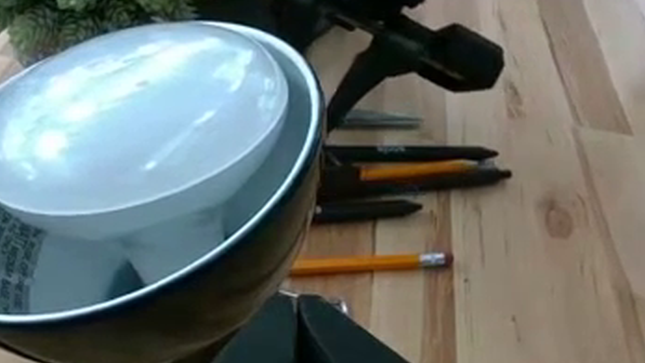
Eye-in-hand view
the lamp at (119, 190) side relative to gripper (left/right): Left
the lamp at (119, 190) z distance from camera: 15.2 centimeters
